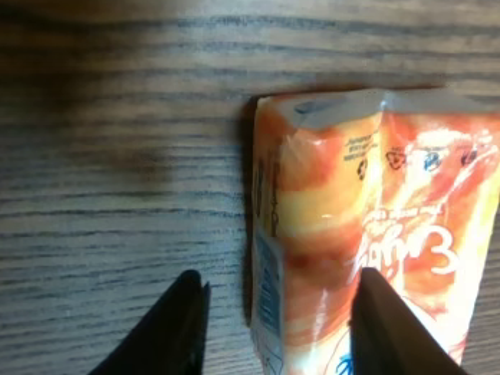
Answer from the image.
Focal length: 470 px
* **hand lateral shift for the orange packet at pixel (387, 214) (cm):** right: 2.4
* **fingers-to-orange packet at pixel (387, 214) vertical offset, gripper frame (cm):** up: 1.5
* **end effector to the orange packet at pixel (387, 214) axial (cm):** 0.6
